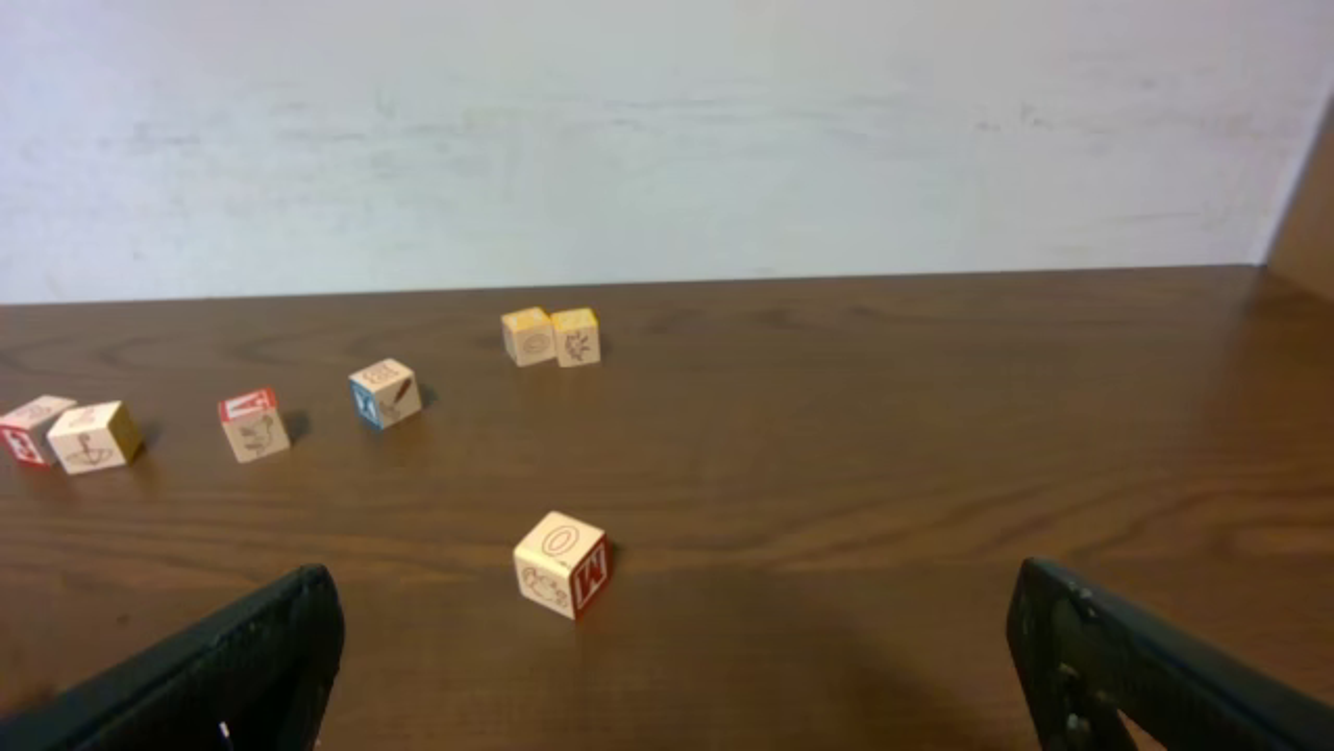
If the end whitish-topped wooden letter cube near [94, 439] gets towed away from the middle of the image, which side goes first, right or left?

left

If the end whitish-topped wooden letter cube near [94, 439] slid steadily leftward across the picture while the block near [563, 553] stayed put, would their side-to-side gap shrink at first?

no

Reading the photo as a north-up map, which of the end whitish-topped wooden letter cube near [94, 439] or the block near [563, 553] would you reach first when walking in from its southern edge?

the block

